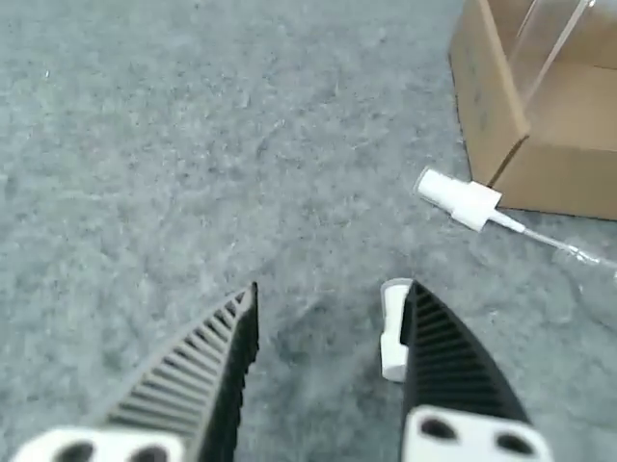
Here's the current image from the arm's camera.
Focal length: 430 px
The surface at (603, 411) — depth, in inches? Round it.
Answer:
Around 7 inches
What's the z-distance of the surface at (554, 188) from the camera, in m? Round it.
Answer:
Around 0.20 metres
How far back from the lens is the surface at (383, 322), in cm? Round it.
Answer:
Around 18 centimetres
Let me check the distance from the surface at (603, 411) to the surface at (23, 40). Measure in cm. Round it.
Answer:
Around 36 centimetres
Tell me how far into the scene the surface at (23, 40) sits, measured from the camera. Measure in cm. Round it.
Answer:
Around 27 centimetres
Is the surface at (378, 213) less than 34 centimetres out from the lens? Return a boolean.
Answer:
True
